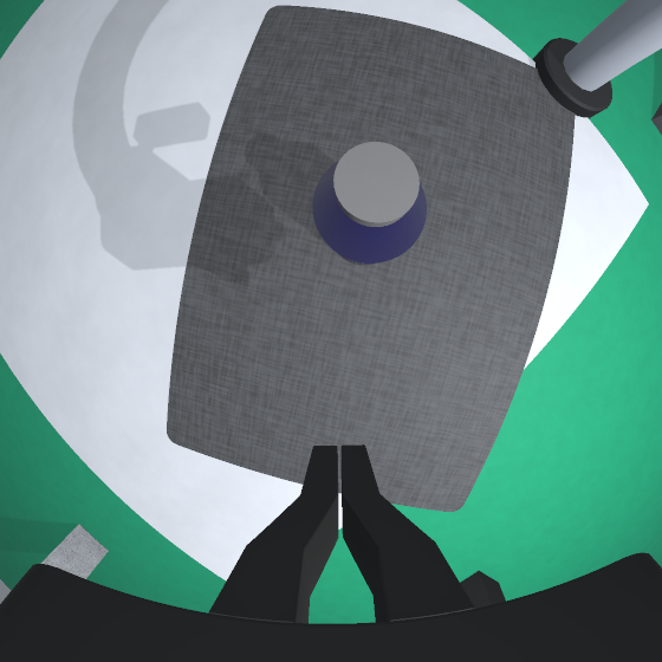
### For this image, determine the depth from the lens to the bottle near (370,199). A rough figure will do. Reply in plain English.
Somewhere near 11cm.

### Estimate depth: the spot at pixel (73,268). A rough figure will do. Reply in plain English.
Roughly 30cm from the viewpoint.

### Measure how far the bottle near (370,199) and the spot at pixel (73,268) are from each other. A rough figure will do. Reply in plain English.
Somewhere around 35cm.

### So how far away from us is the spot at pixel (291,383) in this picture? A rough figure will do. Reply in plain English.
Looks like 30cm.

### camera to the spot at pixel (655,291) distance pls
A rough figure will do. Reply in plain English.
83cm, roughly.

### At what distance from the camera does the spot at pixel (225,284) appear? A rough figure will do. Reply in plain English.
Looks like 29cm.

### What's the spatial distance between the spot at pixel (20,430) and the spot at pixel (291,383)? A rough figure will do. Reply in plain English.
About 173cm.

